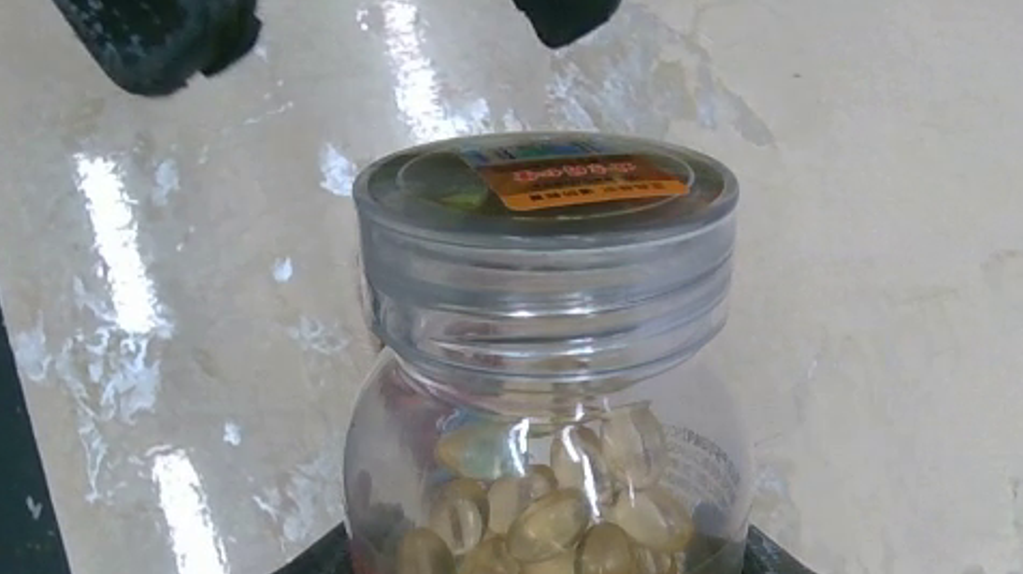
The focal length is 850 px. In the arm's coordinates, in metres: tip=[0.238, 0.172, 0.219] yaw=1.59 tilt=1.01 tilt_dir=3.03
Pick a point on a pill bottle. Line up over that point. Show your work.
Pill bottle: pixel (549, 491)
Where the gripper would land: (550, 518)
Gap right in the image ≈ -0.013 m
Gap up in the image ≈ 0.002 m
Image right, in the arm's axes = (cos(yaw), sin(yaw)) = (cos(1.59), sin(1.59)) = (-0.019, 1.000)
Image up, in the arm's axes = (-sin(yaw), cos(yaw)) = (-1.000, -0.019)
Move = gap right · image right + gap up · image up = -0.013 · (-0.019, 1.000) + 0.002 · (-1.000, -0.019) = (-0.002, -0.013) m
Target = tip + move = (0.238, 0.172) + (-0.002, -0.013) = (0.236, 0.159) m
Distance to move = √((-0.002)² + (-0.013)²) = 0.013 m
Lined up to begin with (within 0.02 m)? 0.013 < 0.02, so yes
